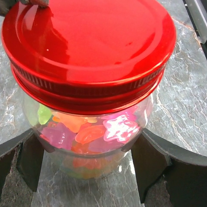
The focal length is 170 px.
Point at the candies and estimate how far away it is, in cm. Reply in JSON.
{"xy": [92, 129], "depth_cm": 6.8}
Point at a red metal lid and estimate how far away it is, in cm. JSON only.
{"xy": [88, 47], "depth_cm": 5.4}
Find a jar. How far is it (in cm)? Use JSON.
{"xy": [88, 148], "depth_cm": 7.6}
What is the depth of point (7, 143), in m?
0.10
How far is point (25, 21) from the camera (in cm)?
6.0
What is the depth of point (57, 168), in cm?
16.0
